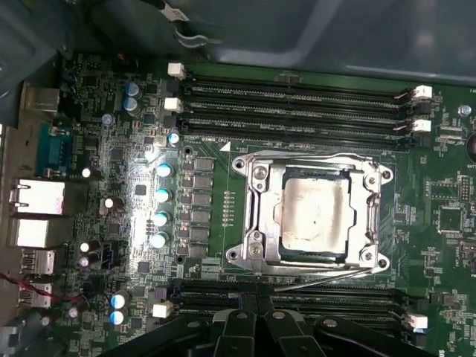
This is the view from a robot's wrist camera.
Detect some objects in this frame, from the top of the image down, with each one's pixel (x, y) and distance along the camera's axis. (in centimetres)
- cylindrical capacitor: [132, 88], 17.5 cm
- black memory slot: [300, 88], 18.4 cm
- black memory slot: [244, 99], 18.4 cm
- cylindrical capacitor: [130, 104], 17.4 cm
- black memory slot: [223, 104], 18.5 cm
- cylindrical capacitor: [108, 120], 18.0 cm
- cylindrical capacitor: [174, 137], 17.5 cm
- black memory slot: [291, 137], 18.5 cm
- cylindrical capacitor: [164, 170], 17.4 cm
- cylindrical capacitor: [89, 173], 16.8 cm
- cylindrical capacitor: [163, 195], 17.3 cm
- cylindrical capacitor: [110, 202], 16.8 cm
- green motherboard: [165, 204], 18.1 cm
- cylindrical capacitor: [161, 219], 17.2 cm
- cylindrical capacitor: [158, 240], 17.2 cm
- cylindrical capacitor: [91, 245], 16.8 cm
- cylindrical capacitor: [86, 261], 16.5 cm
- cylindrical capacitor: [120, 300], 16.9 cm
- cylindrical capacitor: [76, 309], 16.5 cm
- cylindrical capacitor: [117, 317], 16.9 cm

